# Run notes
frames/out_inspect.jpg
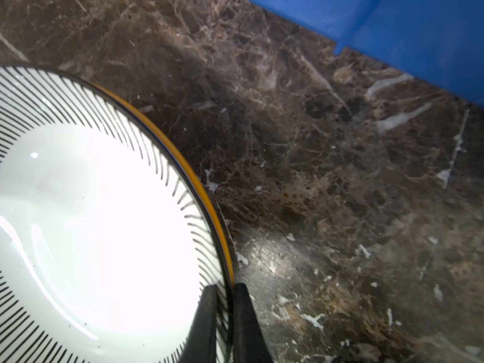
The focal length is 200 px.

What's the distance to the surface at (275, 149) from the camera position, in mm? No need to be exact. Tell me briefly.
Around 116 millimeters.
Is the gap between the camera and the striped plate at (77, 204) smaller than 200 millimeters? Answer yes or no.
Yes.
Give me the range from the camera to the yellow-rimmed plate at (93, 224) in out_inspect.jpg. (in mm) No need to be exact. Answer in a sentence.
I'd estimate 124 millimeters.
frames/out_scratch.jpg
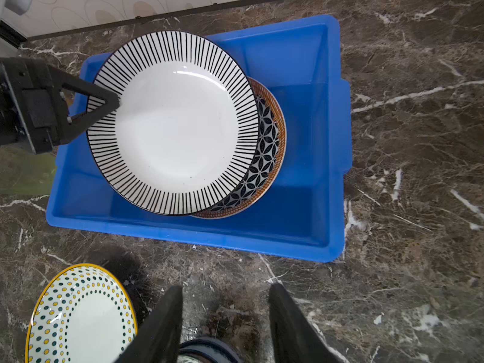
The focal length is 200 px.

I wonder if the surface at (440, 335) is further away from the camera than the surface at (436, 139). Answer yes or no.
No.
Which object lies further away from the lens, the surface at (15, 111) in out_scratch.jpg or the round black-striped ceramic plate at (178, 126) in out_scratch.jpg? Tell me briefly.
the round black-striped ceramic plate at (178, 126) in out_scratch.jpg
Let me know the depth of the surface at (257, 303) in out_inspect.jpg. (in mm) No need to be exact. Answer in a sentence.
The depth is 137 millimeters.
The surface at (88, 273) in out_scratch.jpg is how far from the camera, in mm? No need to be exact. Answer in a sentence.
That's 317 millimeters.
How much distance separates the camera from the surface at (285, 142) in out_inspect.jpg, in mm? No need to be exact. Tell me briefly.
114 millimeters, roughly.
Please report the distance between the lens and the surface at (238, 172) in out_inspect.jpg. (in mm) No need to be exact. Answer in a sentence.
I'd say 121 millimeters.
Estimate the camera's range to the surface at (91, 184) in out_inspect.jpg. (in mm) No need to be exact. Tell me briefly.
Close to 117 millimeters.
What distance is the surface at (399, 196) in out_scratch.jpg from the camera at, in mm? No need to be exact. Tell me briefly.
About 269 millimeters from the camera.
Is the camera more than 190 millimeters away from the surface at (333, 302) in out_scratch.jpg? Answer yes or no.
Yes.
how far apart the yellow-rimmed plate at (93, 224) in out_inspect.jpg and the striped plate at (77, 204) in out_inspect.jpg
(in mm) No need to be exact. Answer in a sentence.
I get 16 millimeters.
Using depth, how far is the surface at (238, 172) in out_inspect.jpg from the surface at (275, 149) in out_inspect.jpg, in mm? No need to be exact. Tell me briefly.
~24 millimeters
